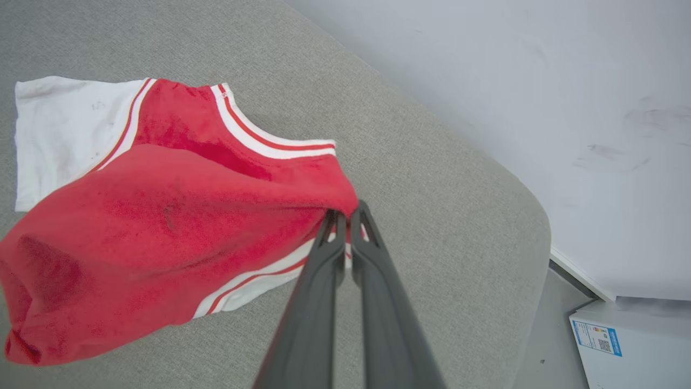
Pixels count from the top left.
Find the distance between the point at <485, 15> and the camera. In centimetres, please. Approximately 37.7 cm
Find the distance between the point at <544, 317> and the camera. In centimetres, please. Approximately 75.6 cm
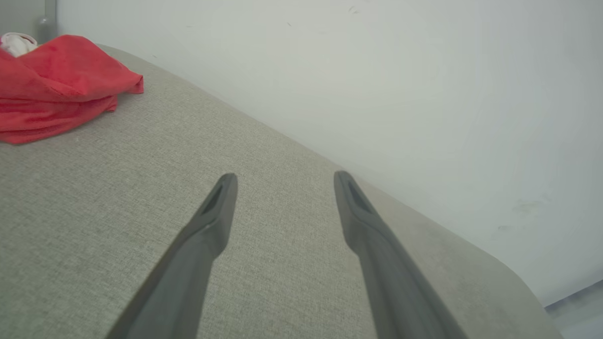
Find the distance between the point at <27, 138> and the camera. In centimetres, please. Approximately 19.9 cm
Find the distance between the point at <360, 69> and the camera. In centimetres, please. Approximately 56.8 cm
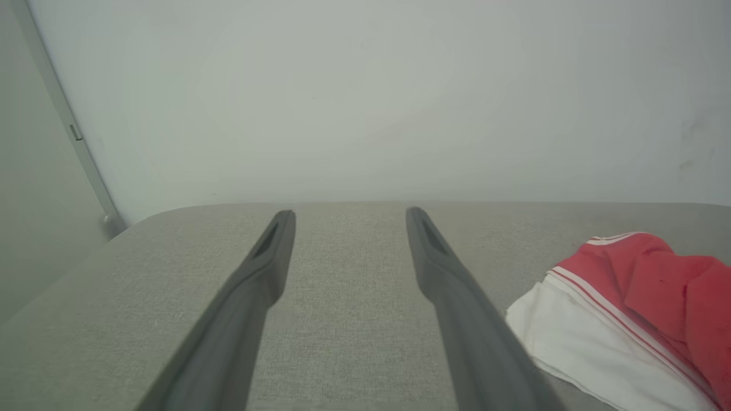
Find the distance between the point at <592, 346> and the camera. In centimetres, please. Approximately 21.7 cm
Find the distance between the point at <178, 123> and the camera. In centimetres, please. Approximately 61.1 cm
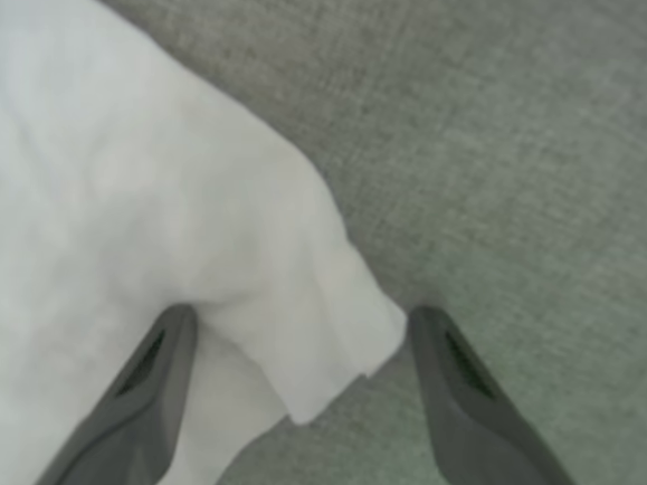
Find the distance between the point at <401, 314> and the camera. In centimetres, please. Approximately 10.2 cm
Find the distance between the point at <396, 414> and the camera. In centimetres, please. Approximately 10.9 cm
